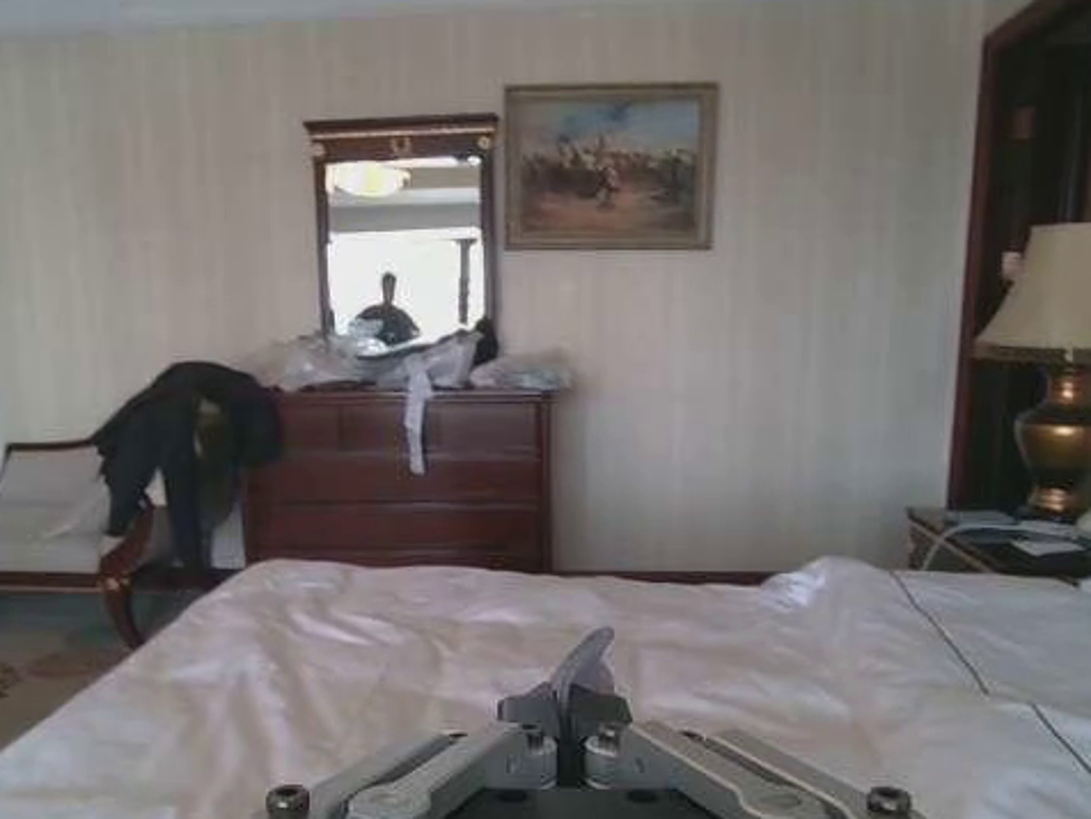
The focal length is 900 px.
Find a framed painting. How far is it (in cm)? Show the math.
Position in the image: (613, 166)
Endpoints: (505, 166), (713, 166)
Size in the image = 713 - 505 = 208 px
True size ≈ 80.9 cm
Distance = focal length × true size / size in the image = 900 × 80.9 / 208 = 350.0 cm
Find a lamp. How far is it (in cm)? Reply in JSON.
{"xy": [1073, 338], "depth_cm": 208.7}
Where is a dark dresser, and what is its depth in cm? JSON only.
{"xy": [397, 482], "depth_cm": 330.6}
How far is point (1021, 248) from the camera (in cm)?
328.8
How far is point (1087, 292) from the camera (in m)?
2.087
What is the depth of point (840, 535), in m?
3.701
